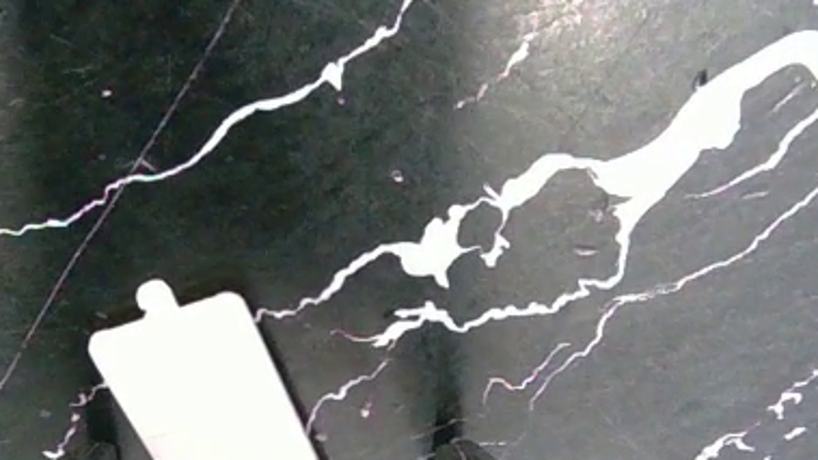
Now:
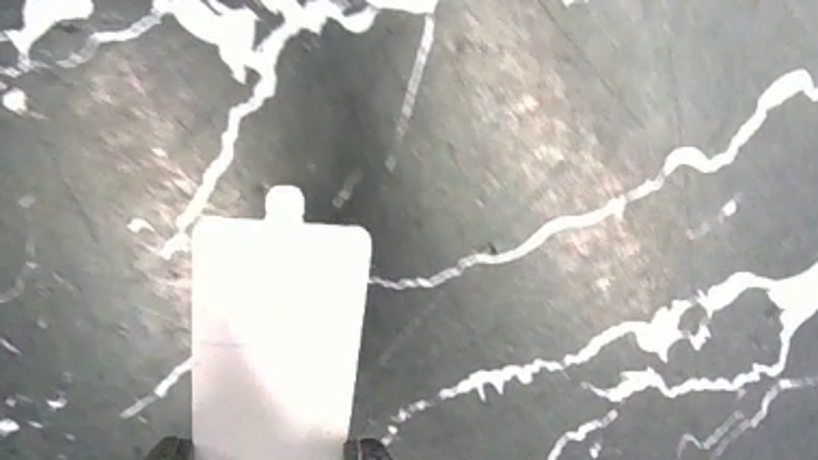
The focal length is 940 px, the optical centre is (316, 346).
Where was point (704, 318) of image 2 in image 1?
[498, 223]
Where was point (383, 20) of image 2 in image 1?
out of view
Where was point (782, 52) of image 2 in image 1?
out of view
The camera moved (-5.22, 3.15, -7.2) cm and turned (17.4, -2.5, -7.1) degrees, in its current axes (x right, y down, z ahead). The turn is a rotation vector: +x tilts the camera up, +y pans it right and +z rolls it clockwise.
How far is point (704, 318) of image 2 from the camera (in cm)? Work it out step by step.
Match in image 1: (498, 223)
Lens distortion: small
With the camera's turn undone = (498, 223) rotated by (-17.4, 2.5, 7.1) degrees = (539, 537)
Parallax in y = 537 - 318 = 219 px
Pixels from centre = 537 - 346 = 191 px
Depth = (focal length * move down - pixels from centre * move ahead) / parallax = (940 * 3.15 - 191 * (-7.2)) / 219 = (2961 - (-1375.2)) / 219 = 4336.2 / 219 = 19.8 cm
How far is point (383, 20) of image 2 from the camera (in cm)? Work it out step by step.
Match in image 1: out of view, so can't triangulate
Depth by eye ~ 18.2 cm
